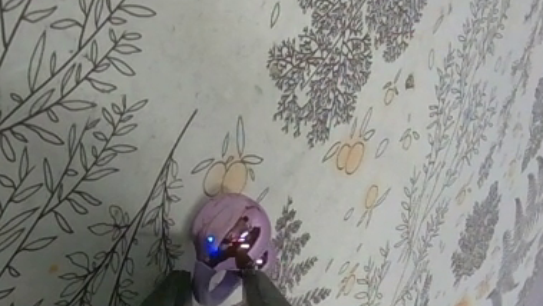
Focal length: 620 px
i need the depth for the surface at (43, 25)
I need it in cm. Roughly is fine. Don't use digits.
Ten centimetres.
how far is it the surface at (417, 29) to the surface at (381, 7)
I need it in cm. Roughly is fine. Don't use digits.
Three centimetres.
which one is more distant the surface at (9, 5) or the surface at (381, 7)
The surface at (381, 7).
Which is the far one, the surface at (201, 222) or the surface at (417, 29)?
The surface at (417, 29).
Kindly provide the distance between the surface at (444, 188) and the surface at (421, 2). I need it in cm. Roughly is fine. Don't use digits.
Ten centimetres.
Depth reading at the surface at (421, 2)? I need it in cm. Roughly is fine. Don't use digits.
Twenty-one centimetres.
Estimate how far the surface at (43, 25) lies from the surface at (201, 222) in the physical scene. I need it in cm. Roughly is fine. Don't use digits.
Six centimetres.
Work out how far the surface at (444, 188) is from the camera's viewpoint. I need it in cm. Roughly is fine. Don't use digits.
Twenty-eight centimetres.
